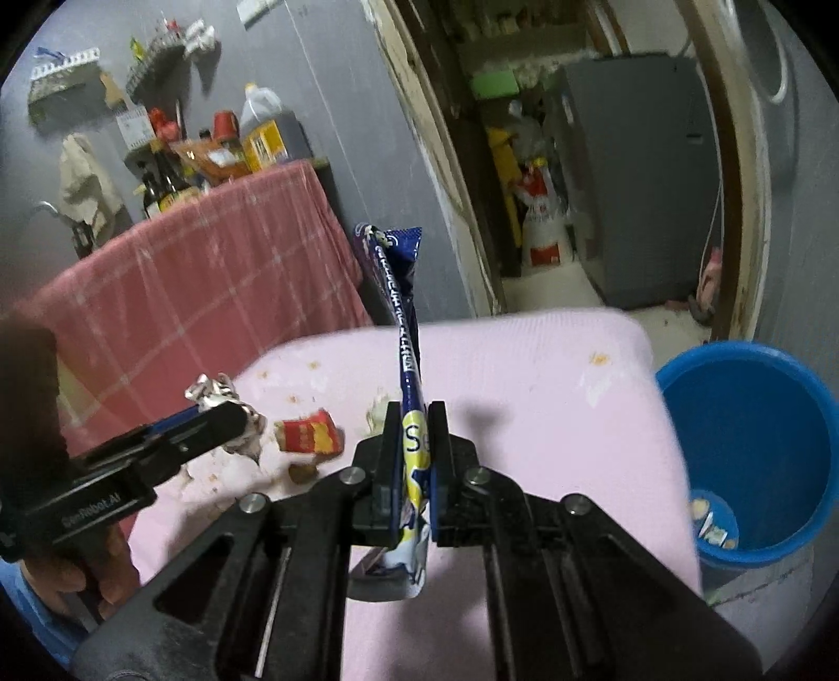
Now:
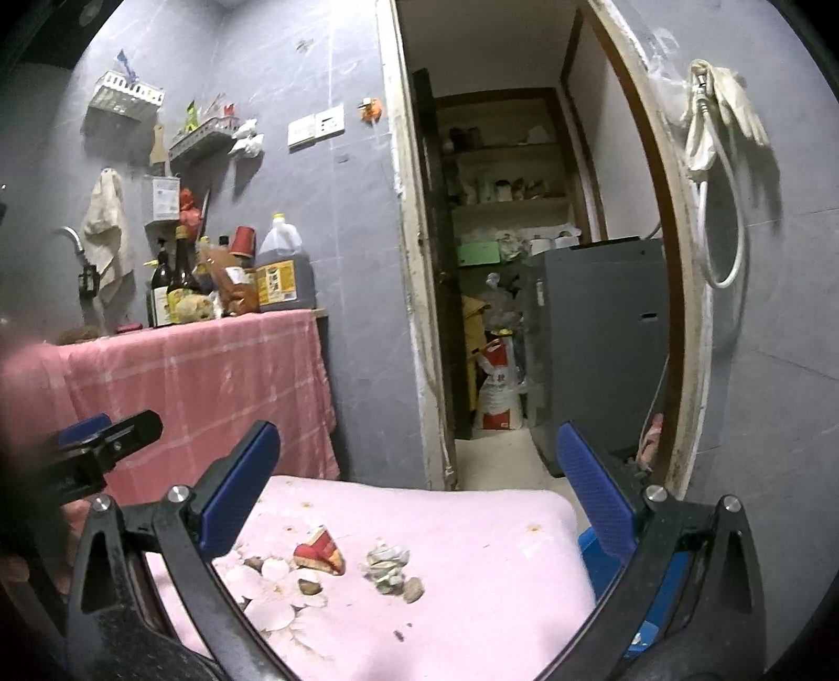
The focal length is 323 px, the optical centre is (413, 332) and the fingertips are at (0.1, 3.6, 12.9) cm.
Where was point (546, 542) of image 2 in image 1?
[617, 381]
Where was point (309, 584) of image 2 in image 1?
[301, 469]
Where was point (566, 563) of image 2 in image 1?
[647, 410]
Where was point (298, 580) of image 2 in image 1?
[289, 466]
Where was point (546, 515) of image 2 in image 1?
[613, 341]
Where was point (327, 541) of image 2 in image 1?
[321, 418]
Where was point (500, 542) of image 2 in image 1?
[555, 381]
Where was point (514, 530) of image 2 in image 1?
[572, 363]
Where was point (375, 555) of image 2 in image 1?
[373, 415]
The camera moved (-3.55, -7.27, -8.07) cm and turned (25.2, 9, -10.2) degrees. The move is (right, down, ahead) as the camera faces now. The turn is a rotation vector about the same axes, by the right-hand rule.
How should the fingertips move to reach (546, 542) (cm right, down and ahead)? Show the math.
Match in image 1: (617, 381)
Lens distortion: too large to triangulate
Depth by eye ≈ 24.1 cm
Right of the camera ≈ 12.7 cm
Down from the camera ≈ 20.1 cm
Offset = (right, down, depth) - fingertips = (12.7, 20.1, 24.1) - (0.1, 3.6, 12.9) = (12.6, 16.5, 11.2) cm
If I closed now, would that point be between the fingertips? no
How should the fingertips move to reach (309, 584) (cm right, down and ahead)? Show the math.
Match in image 1: (301, 469)
Lens distortion: too large to triangulate
Depth by eye ≈ 21.0 cm
Right of the camera ≈ -9.3 cm
Down from the camera ≈ 22.4 cm
Offset = (right, down, depth) - fingertips = (-9.3, 22.4, 21.0) - (0.1, 3.6, 12.9) = (-9.4, 18.8, 8.1) cm
If I closed now, would that point be between the fingertips? no
